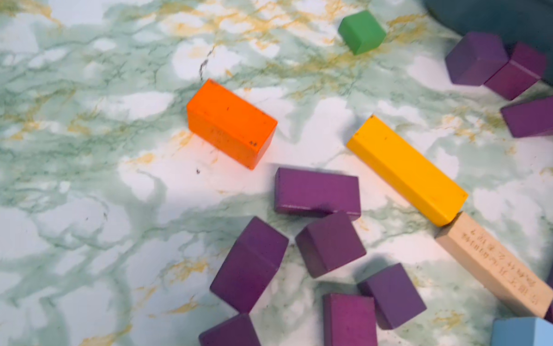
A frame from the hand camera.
[request] Between pixel (43, 175) and pixel (417, 245), which is further from where the shot was taken?
[reply] pixel (417, 245)
[request] Which is the more distant of pixel (112, 308) and pixel (227, 151)?
[reply] pixel (227, 151)
[request] Hey, which is nearer the camera, pixel (438, 262) or pixel (151, 341)?
[reply] pixel (151, 341)
[request] For this image, determine the depth of pixel (25, 263).
[reply] 173 mm
